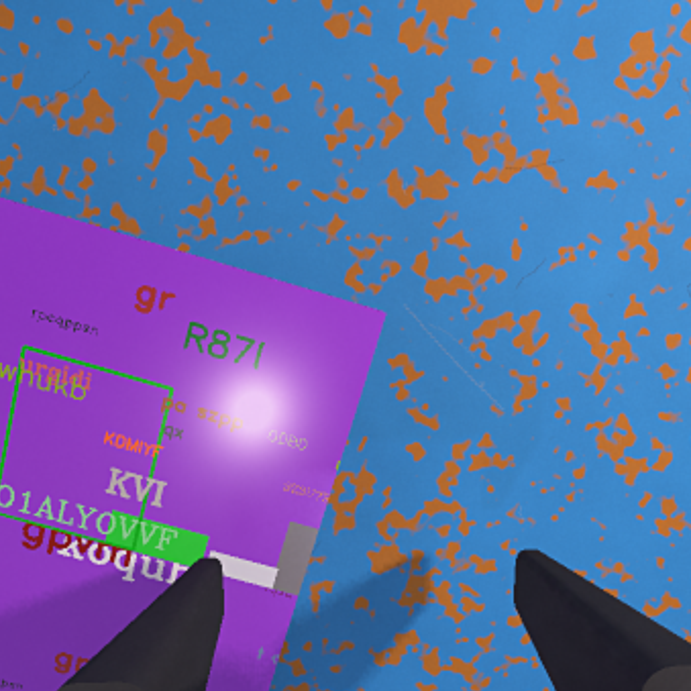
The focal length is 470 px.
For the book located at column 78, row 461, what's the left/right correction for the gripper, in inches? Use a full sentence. The left/right gap between the gripper fingers and the book located at column 78, row 461 measures 3 inches to the left.
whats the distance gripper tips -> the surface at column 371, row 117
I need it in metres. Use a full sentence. The gap from the gripper tips to the surface at column 371, row 117 is around 0.12 metres.
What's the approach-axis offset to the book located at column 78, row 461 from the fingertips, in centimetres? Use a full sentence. The gripper's remaining advance to be level with the book located at column 78, row 461 is 2 centimetres.
